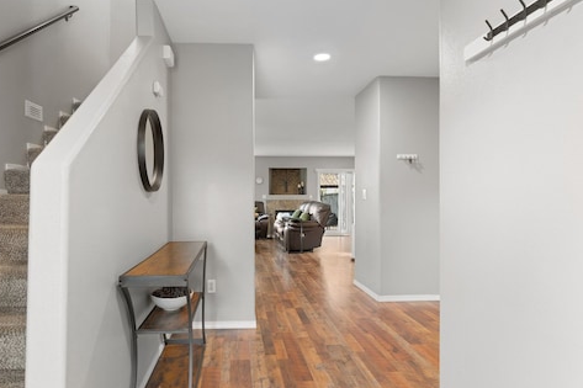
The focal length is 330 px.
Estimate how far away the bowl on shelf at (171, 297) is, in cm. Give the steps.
Endpoints: (151, 298), (187, 298)
Real span ≈ 21.2 cm
Apparent span = 187 − 151 = 36 px
Depth = focal length × real span ÷ apparent span = 330 × 21.2 ÷ 36 = 194.3 cm
